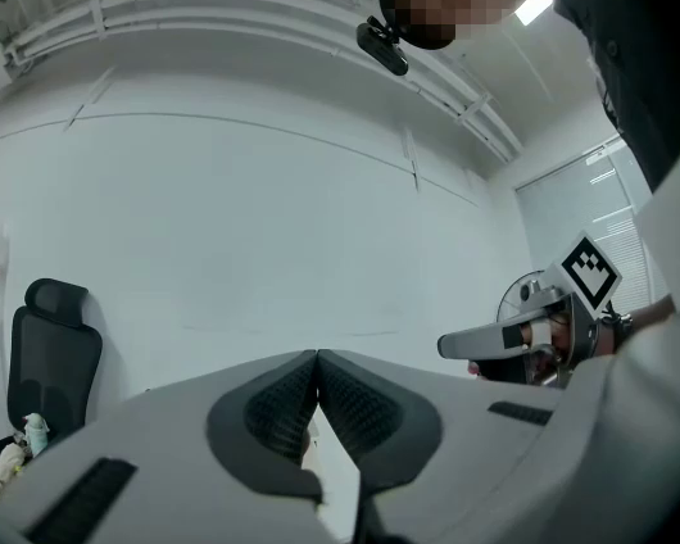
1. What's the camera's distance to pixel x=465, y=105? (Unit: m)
Looking through the camera, pixel x=465, y=105 is about 1.153 m away.
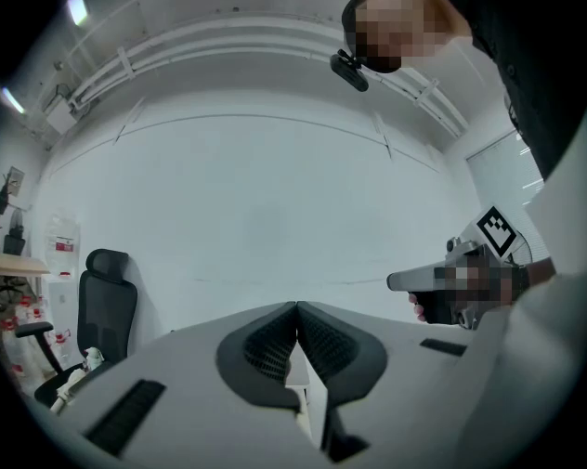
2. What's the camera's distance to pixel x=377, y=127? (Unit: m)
Looking through the camera, pixel x=377, y=127 is about 1.028 m away.
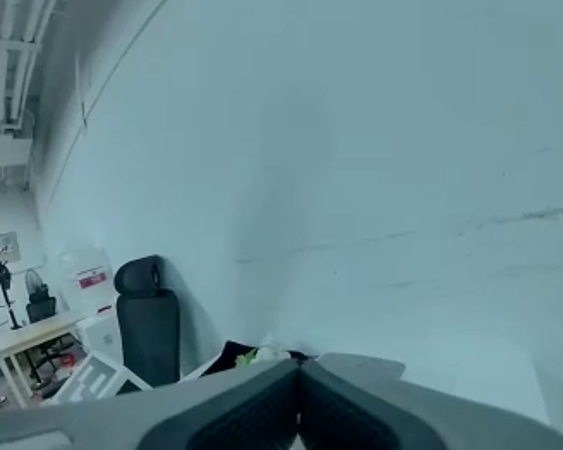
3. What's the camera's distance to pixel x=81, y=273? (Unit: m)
Looking through the camera, pixel x=81, y=273 is about 1.427 m away.
